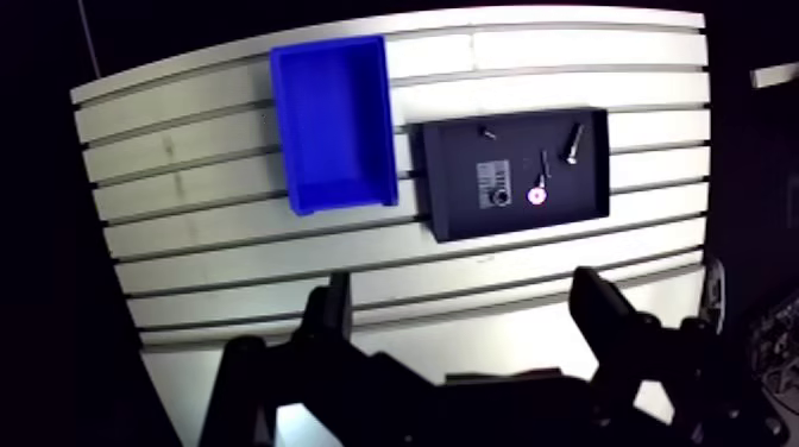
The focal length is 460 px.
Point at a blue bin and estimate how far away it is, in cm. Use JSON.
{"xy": [332, 119], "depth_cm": 46.5}
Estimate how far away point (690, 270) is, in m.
0.537
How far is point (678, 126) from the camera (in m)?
0.482
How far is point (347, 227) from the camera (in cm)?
51.2
